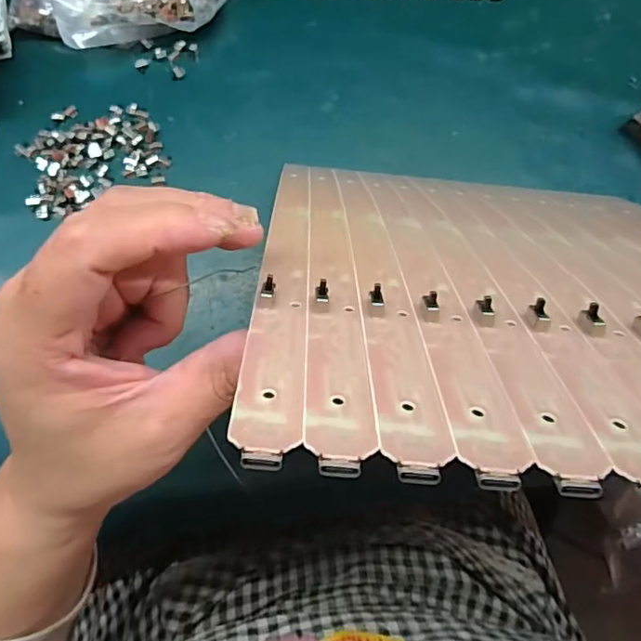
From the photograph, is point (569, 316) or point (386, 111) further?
point (386, 111)

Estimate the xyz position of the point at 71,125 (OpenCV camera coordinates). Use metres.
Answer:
(-0.181, -0.142, 0.358)

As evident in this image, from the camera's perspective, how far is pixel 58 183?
1.151 feet

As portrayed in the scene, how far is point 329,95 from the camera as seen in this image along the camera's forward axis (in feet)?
1.26

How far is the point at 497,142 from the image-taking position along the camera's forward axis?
0.39 meters

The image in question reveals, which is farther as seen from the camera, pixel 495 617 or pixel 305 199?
pixel 495 617

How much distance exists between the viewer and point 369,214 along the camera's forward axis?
0.26m

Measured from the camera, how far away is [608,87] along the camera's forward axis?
40.5 centimetres

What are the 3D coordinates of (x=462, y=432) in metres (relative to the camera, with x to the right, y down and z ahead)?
(0.033, 0.024, 0.134)

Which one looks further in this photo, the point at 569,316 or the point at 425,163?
the point at 425,163

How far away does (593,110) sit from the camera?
401 millimetres

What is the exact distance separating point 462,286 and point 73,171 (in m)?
0.29

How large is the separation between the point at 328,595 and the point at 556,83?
1.289 ft

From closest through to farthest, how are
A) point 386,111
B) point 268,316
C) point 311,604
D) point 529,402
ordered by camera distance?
point 529,402
point 268,316
point 311,604
point 386,111

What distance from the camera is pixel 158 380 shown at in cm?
17.5

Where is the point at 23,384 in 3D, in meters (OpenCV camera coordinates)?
(-0.087, 0.017, 0.156)

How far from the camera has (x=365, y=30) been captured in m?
0.40

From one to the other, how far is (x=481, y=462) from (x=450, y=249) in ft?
0.39

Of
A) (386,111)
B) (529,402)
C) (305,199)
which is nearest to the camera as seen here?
(529,402)

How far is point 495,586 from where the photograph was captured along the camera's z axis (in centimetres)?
38.8

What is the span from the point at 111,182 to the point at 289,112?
5.53 inches

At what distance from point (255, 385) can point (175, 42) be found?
1.130 feet

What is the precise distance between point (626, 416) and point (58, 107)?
393 millimetres
